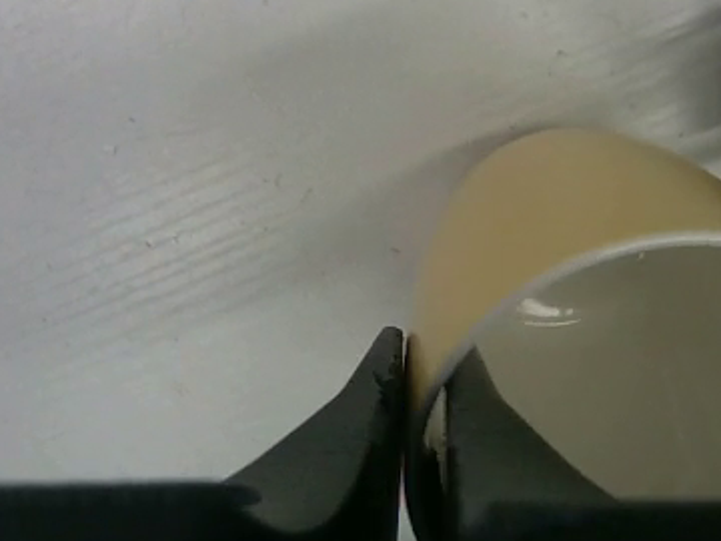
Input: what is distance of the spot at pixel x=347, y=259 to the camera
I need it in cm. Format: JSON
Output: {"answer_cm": 21}
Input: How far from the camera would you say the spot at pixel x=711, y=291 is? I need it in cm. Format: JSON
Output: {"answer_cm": 16}
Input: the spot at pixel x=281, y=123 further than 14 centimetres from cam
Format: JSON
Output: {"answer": true}
